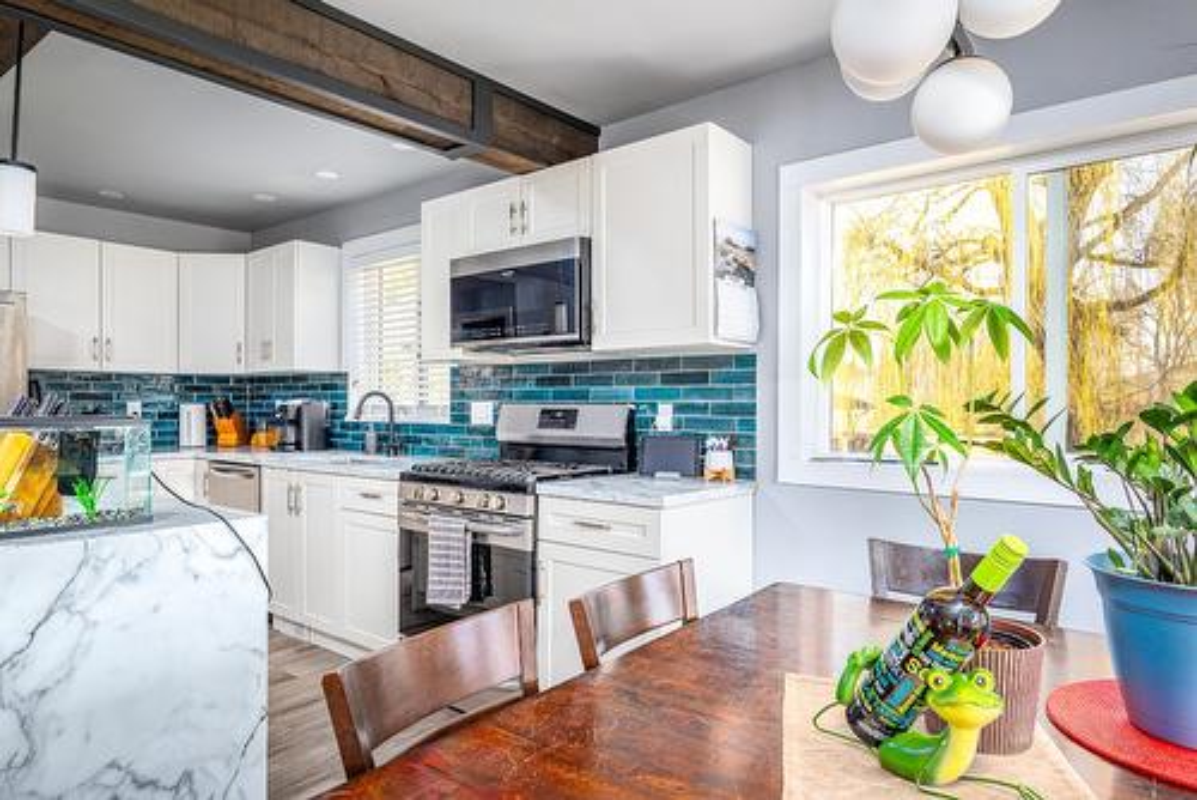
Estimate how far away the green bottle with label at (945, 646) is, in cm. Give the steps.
Edge pixels: (838, 700), (1027, 545)
Actual size: about 27.2 cm
Size in pixels = sqrt((1027 - 838)^2 + (700 - 545)^2) = 244 px
Focal length: about 730 px
Depth = focal length * actual size / size in pixels = 730 * 27.2 / 244 = 81.4 cm
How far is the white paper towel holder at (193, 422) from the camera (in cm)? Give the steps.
Edge pixels: (193, 402), (192, 448)
Actual size: about 31.3 cm
Size in pixels = sqrt((193 - 192)^2 + (448 - 402)^2) = 46 px
Depth = focal length * actual size / size in pixels = 730 * 31.3 / 46 = 496.7 cm
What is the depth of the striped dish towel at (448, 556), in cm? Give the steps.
Edge pixels: (450, 515), (447, 608)
Actual size: about 37.3 cm
Size in pixels = sqrt((450 - 447)^2 + (608 - 515)^2) = 93 px
Depth = focal length * actual size / size in pixels = 730 * 37.3 / 93 = 292.8 cm
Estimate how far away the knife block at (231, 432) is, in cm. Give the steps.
Edge pixels: (236, 411), (235, 448)
Actual size: about 25.7 cm
Size in pixels = sqrt((236 - 235)^2 + (448 - 411)^2) = 37 px
Depth = focal length * actual size / size in pixels = 730 * 25.7 / 37 = 507.1 cm
